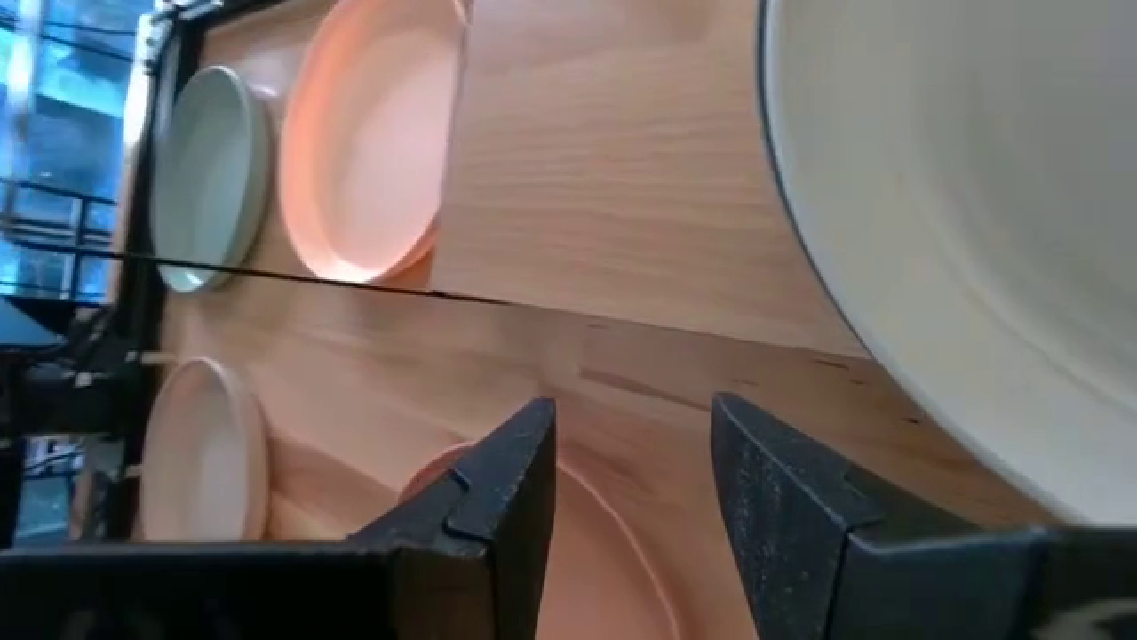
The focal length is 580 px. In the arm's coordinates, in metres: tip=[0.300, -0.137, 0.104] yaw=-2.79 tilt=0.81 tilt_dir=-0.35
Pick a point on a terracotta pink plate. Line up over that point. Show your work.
Terracotta pink plate: pixel (365, 136)
Going straight down, the gripper lands at: (820, 406)
Offset right in the image: about -0.268 m
Offset up in the image: about 0.170 m
Image right, in the arm's axes = (cos(yaw), sin(yaw)) = (cos(-2.79), sin(-2.79)) = (-0.939, -0.344)
Image up, in the arm's axes = (-sin(yaw), cos(yaw)) = (0.344, -0.939)
Move = offset right * image right + offset up * image up = -0.268 * (-0.939, -0.344) + 0.170 * (0.344, -0.939) = (0.310, -0.067) m
Target = tip + move = (0.300, -0.137) + (0.310, -0.067) = (0.610, -0.204) m
Length of the move = sqrt(0.310^2 + (-0.067)^2) = 0.317 m
Already lined up (within 0.02 m)? 0.317 >= 0.02, so no
